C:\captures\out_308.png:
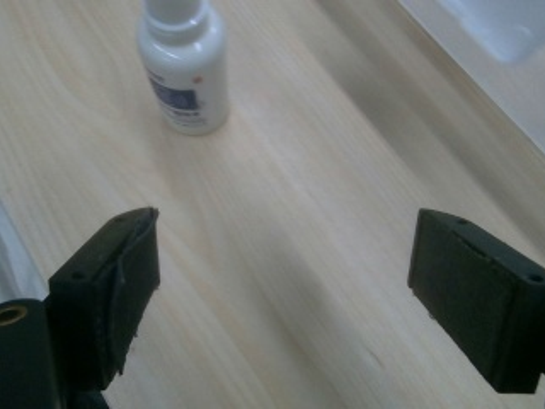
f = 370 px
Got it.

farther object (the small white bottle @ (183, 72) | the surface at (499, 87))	The surface at (499, 87).
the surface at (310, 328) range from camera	149 millimetres.
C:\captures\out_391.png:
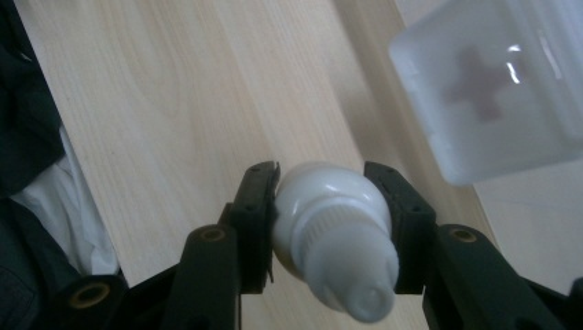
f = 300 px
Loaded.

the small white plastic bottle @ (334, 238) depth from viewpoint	64 millimetres.
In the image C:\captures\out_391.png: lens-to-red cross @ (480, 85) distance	116 millimetres.
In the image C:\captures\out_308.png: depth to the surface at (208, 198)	159 millimetres.
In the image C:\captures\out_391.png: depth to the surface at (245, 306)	178 millimetres.
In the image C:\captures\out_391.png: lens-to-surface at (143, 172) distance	178 millimetres.
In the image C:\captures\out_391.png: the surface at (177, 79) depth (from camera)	179 millimetres.
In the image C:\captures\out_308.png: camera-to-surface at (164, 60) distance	118 millimetres.
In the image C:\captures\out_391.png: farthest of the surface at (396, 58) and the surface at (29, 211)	The surface at (29, 211).
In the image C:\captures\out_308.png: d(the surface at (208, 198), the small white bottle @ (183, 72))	56 millimetres.
